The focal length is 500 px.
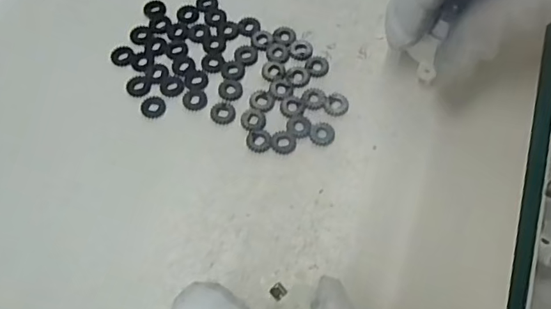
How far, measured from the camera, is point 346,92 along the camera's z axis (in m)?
0.223

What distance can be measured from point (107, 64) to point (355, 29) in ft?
0.383

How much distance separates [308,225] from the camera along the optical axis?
7.79 inches

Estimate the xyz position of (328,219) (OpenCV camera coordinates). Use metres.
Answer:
(0.021, 0.026, 0.198)

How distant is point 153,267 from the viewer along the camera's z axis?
19.2 centimetres

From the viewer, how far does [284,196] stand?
0.669 ft

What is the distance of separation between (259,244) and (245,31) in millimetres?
102

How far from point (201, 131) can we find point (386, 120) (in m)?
0.079

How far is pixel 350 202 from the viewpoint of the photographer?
0.660 ft

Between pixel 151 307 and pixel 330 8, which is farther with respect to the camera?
pixel 330 8

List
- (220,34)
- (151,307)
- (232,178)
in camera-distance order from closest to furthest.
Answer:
(151,307) → (232,178) → (220,34)

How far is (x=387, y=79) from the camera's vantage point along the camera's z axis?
0.741ft

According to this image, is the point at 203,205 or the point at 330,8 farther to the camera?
the point at 330,8

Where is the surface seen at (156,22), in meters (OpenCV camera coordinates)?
(-0.057, -0.063, 0.241)

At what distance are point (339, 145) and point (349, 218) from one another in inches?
1.27

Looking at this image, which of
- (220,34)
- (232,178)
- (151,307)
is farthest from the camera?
(220,34)

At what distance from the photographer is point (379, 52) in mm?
233

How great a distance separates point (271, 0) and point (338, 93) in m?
0.062

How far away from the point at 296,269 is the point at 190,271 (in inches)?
1.58

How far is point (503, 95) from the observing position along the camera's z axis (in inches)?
8.59

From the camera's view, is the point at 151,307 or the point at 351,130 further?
the point at 351,130

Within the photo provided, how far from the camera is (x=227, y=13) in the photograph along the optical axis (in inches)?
9.57

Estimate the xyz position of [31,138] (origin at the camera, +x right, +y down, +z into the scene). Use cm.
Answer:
(-10.6, -0.7, 21.8)
